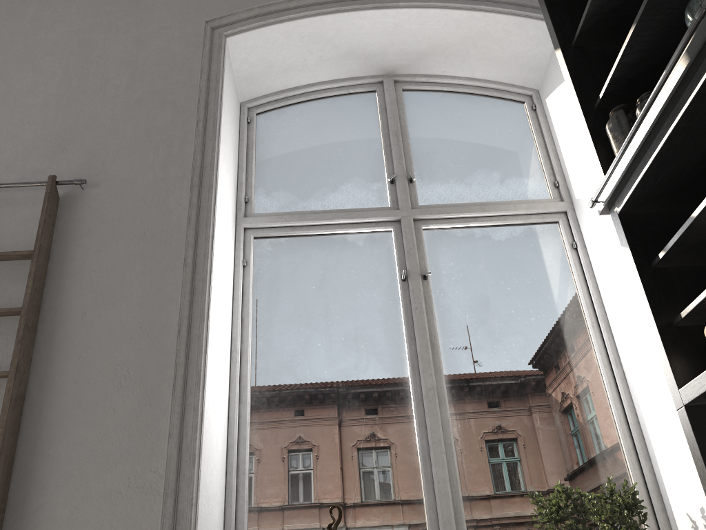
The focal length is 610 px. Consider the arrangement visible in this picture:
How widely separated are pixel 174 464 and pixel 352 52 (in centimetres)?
250

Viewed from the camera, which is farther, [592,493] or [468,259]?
[468,259]

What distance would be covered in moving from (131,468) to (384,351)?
4.03 ft

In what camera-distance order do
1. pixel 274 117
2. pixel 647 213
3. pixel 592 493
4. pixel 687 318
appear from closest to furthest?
pixel 687 318
pixel 647 213
pixel 592 493
pixel 274 117

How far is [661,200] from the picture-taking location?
83.4 inches

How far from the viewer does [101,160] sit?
2.79 m

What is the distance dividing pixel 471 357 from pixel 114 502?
1.62 meters

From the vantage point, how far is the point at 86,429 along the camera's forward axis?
7.11 feet

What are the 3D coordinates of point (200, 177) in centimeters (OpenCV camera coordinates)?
(-68, -41, 272)

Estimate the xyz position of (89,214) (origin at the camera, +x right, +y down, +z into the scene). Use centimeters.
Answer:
(-113, -24, 264)

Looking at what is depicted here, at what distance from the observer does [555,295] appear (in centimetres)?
303

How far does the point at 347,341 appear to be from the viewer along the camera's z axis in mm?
2894

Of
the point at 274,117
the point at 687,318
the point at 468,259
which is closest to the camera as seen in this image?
the point at 687,318

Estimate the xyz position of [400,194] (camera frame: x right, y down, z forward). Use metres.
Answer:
(0.26, -0.40, 3.28)

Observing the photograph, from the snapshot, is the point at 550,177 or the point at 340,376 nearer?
the point at 340,376

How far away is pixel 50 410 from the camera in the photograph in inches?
86.6

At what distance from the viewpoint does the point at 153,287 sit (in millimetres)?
2457

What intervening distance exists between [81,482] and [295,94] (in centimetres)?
246

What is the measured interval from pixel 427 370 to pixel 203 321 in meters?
1.04

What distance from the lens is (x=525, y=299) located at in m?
3.01

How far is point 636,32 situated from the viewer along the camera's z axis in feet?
6.95

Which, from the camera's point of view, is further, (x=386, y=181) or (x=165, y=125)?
(x=386, y=181)

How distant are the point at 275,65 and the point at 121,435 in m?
2.23
